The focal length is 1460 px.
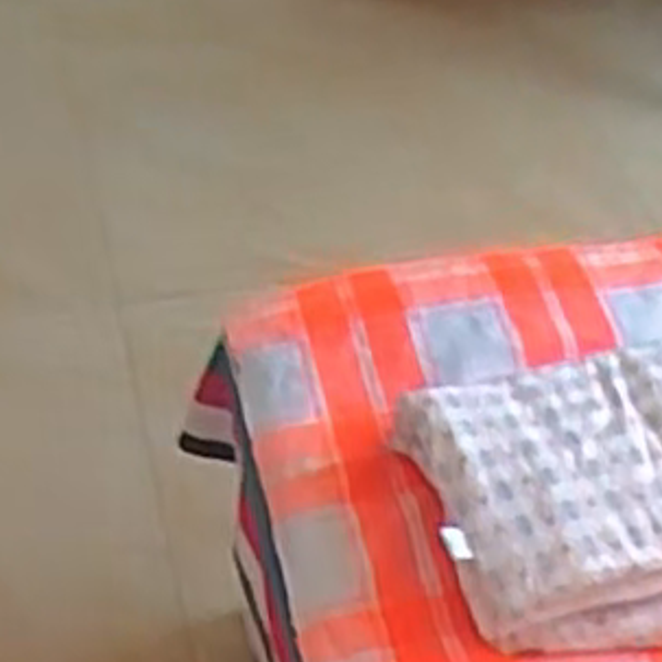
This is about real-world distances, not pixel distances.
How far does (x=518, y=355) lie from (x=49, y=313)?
34.64 inches

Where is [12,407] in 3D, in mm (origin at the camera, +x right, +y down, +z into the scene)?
(-425, 102, 1934)

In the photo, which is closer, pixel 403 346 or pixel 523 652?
pixel 523 652

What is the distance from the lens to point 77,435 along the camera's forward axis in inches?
74.89

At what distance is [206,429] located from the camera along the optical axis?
56.85 inches

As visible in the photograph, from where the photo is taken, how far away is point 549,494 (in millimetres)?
1098

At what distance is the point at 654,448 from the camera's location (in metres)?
1.126

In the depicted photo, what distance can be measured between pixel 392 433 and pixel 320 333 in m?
0.162

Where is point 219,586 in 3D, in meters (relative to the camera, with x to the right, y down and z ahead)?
(-0.130, 0.297, 1.696)

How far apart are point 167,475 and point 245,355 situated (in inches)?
21.52

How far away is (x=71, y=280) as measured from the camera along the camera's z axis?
2.083 metres

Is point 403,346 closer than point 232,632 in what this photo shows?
Yes

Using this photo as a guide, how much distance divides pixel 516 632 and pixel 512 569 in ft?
0.167

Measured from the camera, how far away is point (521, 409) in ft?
3.838

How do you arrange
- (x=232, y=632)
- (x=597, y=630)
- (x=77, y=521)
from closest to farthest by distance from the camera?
(x=597, y=630)
(x=232, y=632)
(x=77, y=521)

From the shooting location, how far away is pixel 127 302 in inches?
80.34

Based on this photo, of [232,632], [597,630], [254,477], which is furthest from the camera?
[232,632]

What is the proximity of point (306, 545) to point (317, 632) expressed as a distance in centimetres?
9.1

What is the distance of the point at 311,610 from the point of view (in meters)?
1.147

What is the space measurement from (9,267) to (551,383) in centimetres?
109.1

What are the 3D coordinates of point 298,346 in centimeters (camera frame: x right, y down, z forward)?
(-2.9, 1.4, 129.8)

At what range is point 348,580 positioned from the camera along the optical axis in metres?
1.150
